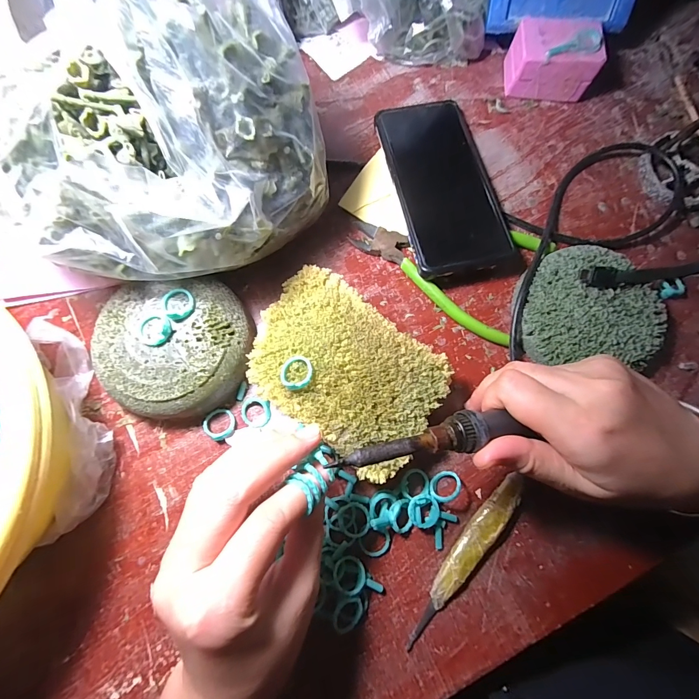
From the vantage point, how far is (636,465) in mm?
170

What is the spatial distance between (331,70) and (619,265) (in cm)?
30.4

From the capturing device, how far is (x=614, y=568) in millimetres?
239

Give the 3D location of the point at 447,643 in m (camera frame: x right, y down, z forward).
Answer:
(0.064, 0.192, 0.228)

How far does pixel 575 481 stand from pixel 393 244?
0.199 meters

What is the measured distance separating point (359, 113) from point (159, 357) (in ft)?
0.897

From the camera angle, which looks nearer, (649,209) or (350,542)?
(350,542)

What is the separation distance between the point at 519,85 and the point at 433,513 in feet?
1.209

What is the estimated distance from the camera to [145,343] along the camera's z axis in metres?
0.234

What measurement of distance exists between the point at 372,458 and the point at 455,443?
0.152 feet

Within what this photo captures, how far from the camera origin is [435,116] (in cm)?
30.6

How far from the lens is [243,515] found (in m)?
0.164

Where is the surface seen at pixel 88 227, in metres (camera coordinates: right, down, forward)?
(-0.146, -0.068, 0.196)

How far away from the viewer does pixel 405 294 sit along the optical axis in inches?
11.10

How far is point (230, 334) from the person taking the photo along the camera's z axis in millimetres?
243

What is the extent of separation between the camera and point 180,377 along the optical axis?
23.1cm

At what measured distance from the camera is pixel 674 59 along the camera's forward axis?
336 mm

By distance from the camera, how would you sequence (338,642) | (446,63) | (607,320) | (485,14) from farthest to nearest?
(446,63) → (485,14) → (607,320) → (338,642)

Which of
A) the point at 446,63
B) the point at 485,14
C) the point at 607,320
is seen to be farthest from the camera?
the point at 446,63

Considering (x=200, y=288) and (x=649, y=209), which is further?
(x=649, y=209)

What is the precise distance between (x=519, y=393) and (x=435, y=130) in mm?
241

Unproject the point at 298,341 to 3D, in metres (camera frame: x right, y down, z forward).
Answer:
(-0.035, -0.006, 0.235)

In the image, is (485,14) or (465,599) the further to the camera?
(485,14)
